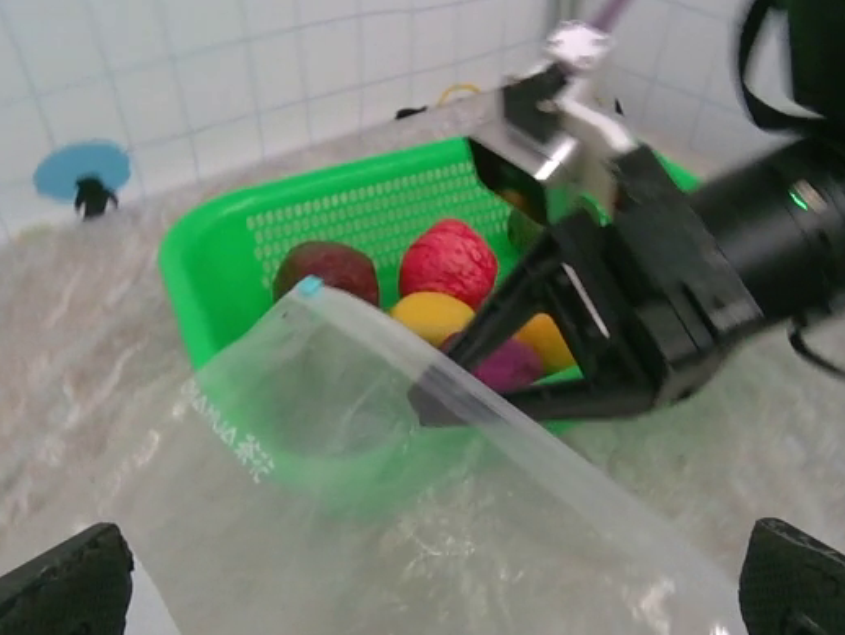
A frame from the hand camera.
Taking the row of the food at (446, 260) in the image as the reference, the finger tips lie below it.
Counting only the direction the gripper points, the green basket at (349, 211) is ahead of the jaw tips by 41.2 cm.
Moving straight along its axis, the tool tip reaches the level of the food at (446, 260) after 35.4 cm.
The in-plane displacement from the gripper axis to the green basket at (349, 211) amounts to 6.3 cm left and 6.9 cm down.
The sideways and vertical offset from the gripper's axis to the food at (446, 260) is 1.0 cm right and 8.7 cm down.
